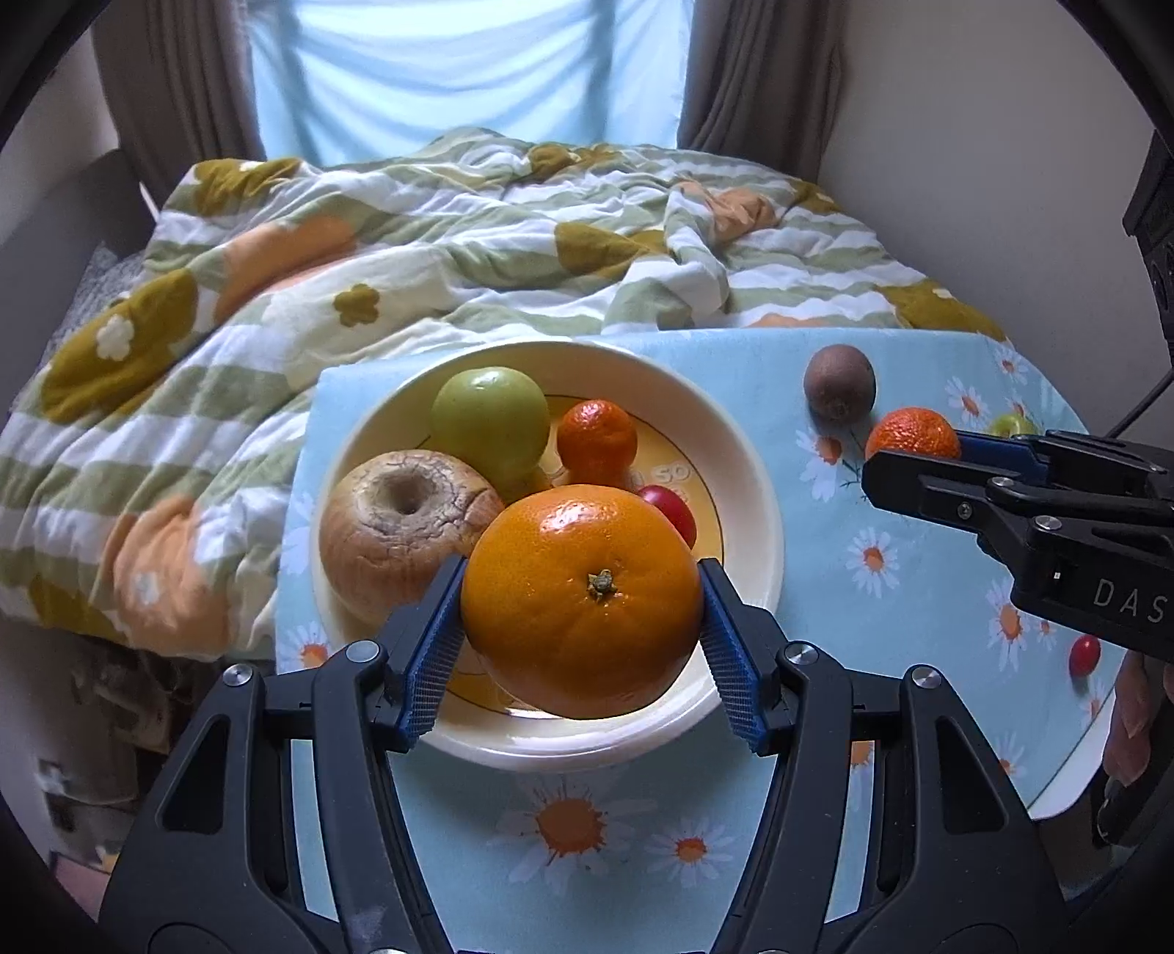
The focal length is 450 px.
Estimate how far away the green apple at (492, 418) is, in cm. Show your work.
True span ≈ 5.2 cm
Endpoints: (442, 387), (543, 450)
Span in the image = sqrt((543 - 442)^2 + (450 - 387)^2) = 119 px
Depth = focal length * true span / span in the image = 450 * 5.2 / 119 = 19.7 cm
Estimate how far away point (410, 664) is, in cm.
7.2
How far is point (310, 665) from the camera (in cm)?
16.2
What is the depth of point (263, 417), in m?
0.473
